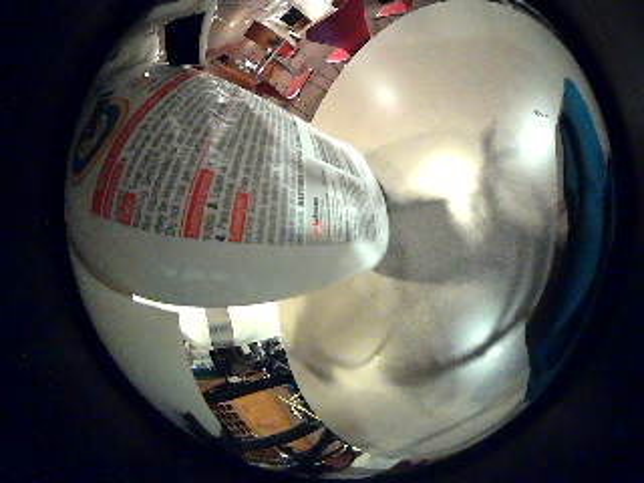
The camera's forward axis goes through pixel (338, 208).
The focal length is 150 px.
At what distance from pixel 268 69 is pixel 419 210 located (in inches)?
172.13

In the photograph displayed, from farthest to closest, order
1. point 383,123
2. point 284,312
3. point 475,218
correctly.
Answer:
point 284,312 > point 383,123 > point 475,218

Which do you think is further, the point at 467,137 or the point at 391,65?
the point at 391,65

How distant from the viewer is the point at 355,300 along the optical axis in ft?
0.370

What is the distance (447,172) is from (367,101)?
0.125 meters

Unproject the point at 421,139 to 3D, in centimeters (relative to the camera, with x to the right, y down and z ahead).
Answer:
(6.4, -4.9, 11.0)

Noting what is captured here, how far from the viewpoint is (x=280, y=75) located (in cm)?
259.3

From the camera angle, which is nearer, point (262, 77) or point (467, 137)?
point (467, 137)

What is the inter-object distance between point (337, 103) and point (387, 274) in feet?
0.717

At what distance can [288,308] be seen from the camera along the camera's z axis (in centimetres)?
16.0

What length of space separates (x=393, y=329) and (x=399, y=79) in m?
0.240

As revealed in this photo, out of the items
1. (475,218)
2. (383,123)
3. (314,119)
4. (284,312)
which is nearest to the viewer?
(475,218)

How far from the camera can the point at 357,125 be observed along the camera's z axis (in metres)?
0.159

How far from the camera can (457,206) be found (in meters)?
0.085

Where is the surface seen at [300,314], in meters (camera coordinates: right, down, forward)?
(-0.049, 0.134, 0.146)

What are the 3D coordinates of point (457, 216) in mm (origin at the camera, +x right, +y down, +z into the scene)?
(75, 11, 84)

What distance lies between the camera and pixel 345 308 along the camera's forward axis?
0.116 m

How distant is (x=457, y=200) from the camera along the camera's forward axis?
8.5 centimetres

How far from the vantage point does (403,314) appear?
8.7cm

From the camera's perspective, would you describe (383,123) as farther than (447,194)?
Yes

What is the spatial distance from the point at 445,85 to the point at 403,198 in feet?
0.390

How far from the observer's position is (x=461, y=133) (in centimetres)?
9.0
